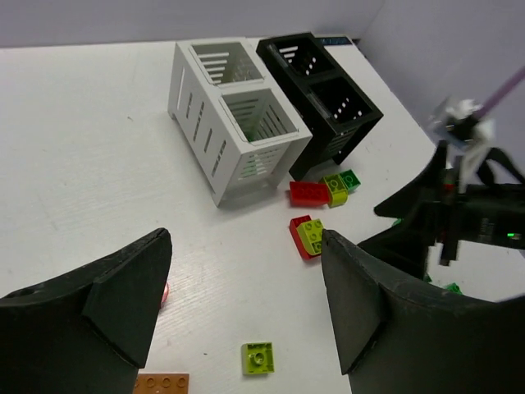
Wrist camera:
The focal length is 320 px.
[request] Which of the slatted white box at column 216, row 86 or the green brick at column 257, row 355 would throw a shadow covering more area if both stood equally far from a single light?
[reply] the slatted white box
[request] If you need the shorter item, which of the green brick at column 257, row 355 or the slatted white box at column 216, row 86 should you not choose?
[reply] the slatted white box
